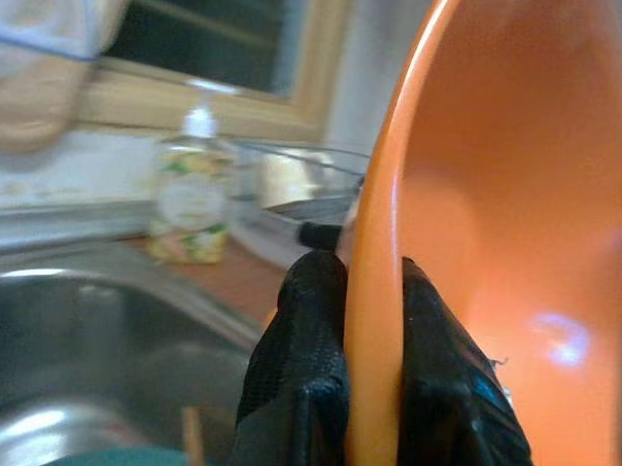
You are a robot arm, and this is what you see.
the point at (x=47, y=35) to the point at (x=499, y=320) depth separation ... 18 cm
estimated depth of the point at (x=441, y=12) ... 7 cm
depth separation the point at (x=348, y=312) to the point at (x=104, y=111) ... 39 cm
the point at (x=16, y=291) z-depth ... 34 cm
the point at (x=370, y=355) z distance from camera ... 6 cm
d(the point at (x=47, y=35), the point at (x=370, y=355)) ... 41 cm
